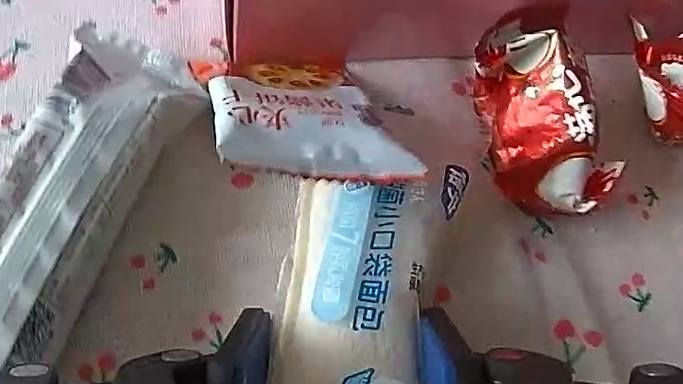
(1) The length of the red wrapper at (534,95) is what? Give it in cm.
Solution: 6.0 centimeters
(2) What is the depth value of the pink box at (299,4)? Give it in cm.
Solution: 19.7 centimeters
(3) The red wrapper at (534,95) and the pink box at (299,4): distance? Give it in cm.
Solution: 7.3 centimeters
